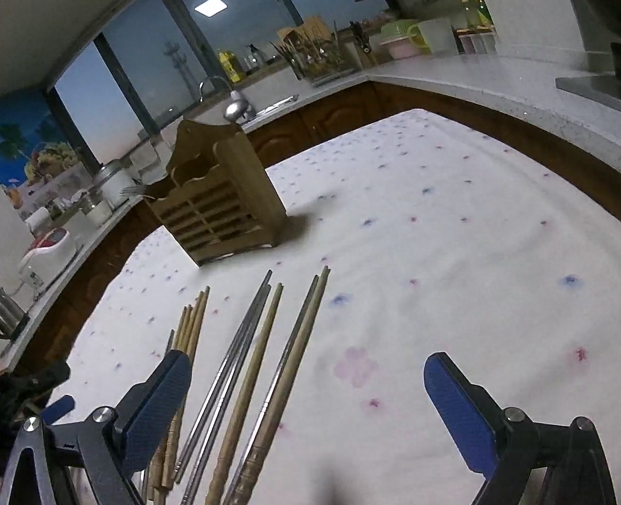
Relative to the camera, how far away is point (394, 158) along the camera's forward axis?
0.388m

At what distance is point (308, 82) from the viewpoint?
5.097ft

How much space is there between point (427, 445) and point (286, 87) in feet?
6.065

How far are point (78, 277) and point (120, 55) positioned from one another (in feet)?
5.742

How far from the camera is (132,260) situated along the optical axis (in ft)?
2.011

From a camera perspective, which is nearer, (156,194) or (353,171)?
(156,194)

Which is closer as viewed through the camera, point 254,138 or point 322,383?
point 322,383

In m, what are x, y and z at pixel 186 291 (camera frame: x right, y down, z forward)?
(-0.164, 0.050, 0.359)

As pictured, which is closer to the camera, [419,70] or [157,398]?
[157,398]

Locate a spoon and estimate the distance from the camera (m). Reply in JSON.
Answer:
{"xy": [235, 110], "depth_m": 1.563}

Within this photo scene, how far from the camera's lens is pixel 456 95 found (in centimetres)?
43.7

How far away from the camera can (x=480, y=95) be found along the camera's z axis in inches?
13.88

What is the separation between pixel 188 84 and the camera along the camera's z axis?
1690 mm

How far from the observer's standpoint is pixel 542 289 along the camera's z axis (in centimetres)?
14.5

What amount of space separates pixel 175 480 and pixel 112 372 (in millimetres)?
215

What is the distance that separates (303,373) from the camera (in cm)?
18.7

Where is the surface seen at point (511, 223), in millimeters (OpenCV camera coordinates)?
(165, -26, 198)

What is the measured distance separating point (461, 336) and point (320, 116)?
125.4 cm
